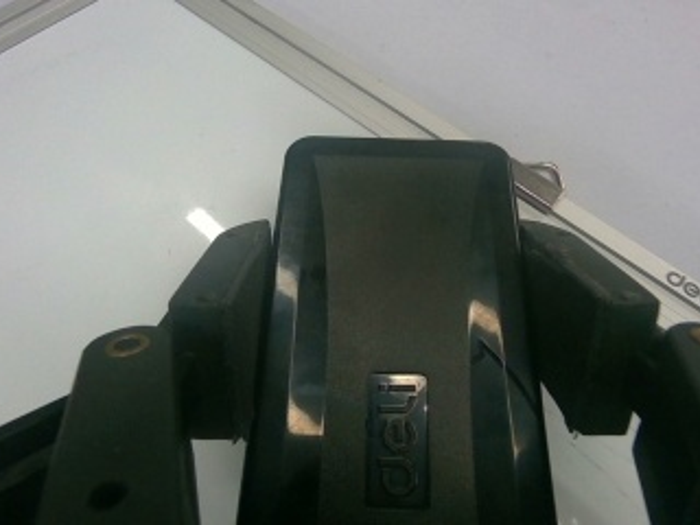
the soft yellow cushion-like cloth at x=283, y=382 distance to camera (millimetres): no soft yellow cushion-like cloth in view
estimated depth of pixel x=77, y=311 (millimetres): 118
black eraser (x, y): x=392, y=362
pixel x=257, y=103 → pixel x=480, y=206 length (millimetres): 88
